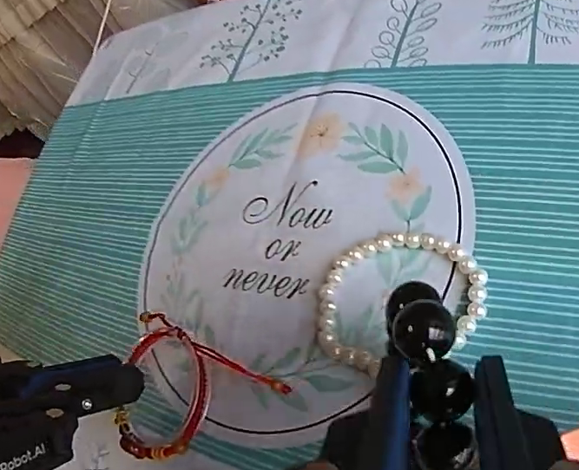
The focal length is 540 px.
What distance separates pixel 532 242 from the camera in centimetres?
20.7

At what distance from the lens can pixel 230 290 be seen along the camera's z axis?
11.12 inches

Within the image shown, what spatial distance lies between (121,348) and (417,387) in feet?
0.767

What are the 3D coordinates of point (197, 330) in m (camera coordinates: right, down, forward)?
(-0.051, 0.051, 0.283)

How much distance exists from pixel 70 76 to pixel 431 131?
1478 millimetres

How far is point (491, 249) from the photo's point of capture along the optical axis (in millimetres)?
215

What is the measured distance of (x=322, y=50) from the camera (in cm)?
33.4

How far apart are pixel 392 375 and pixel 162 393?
0.201 meters

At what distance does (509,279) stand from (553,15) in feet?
0.529

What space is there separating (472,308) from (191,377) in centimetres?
15.1

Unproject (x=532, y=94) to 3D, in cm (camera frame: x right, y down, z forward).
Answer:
(11.9, -7.2, 23.8)

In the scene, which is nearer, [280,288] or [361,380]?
[361,380]

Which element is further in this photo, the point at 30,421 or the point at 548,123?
the point at 548,123

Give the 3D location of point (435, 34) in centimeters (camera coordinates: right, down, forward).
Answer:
(8.2, -12.0, 29.1)

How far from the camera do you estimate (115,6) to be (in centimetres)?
112.9

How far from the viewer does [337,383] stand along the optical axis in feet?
0.746

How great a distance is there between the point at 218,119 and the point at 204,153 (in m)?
0.027

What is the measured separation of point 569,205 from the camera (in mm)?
204

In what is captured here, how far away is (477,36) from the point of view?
27.4 cm

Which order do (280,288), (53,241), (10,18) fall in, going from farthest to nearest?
1. (10,18)
2. (53,241)
3. (280,288)

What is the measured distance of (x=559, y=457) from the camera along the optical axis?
0.077 metres

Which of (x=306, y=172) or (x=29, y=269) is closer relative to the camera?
(x=306, y=172)

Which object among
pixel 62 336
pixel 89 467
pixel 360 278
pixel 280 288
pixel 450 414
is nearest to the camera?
pixel 450 414
